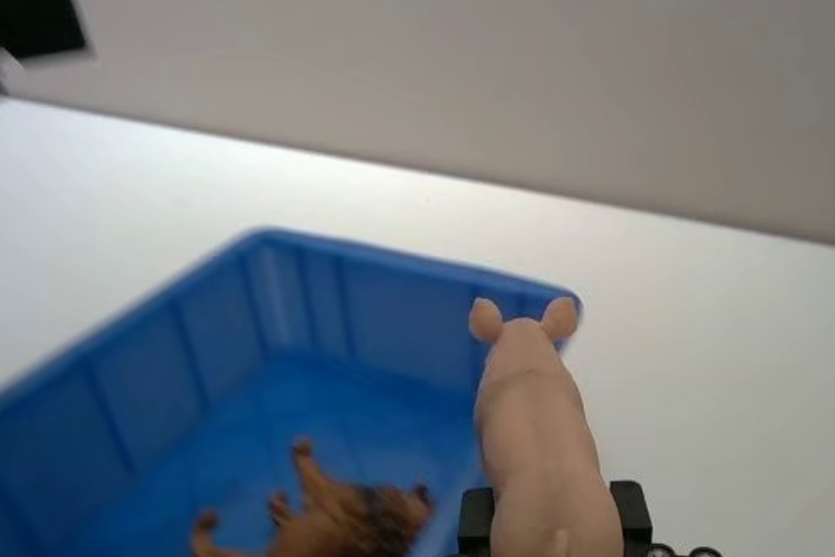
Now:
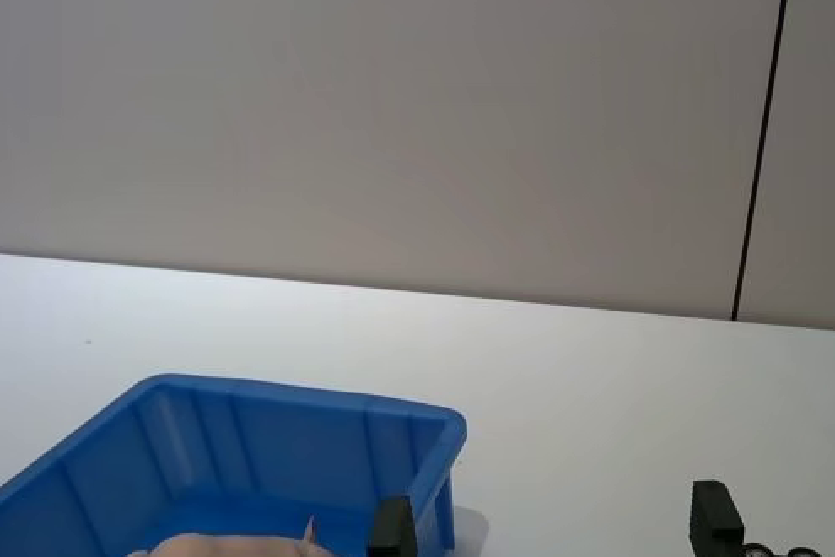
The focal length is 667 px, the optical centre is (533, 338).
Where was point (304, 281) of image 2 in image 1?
[392, 165]
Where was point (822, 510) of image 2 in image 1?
out of view
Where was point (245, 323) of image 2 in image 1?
[334, 200]
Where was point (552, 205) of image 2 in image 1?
[662, 103]
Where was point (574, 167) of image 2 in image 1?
[692, 63]
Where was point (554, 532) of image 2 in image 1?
[651, 431]
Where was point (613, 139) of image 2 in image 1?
[740, 34]
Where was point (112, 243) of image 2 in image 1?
[202, 111]
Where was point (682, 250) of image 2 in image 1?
[796, 165]
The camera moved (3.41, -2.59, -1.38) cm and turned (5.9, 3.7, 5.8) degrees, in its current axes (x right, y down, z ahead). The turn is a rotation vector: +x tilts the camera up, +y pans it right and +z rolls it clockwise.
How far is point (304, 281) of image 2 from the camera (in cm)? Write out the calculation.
Match in image 1: (392, 165)
Lens distortion: small
Without the rotation = (392, 165) rotated by (-5.9, -3.7, -5.8) degrees = (336, 251)
Parallax in x = 336 - 304 = 32 px
Pixels from centre = 336 - 533 = -197 px
Depth = (focal length * move right - pixels from centre * move ahead) / parallax = (667 * 3.41 - (-197) * (-1.38)) / 32 = (2274.47 - 271.86) / 32 = 2002.61 / 32 = 62.6 cm
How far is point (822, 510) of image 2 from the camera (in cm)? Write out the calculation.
Match in image 1: out of view, so can't triangulate
Depth ~ 37.1 cm
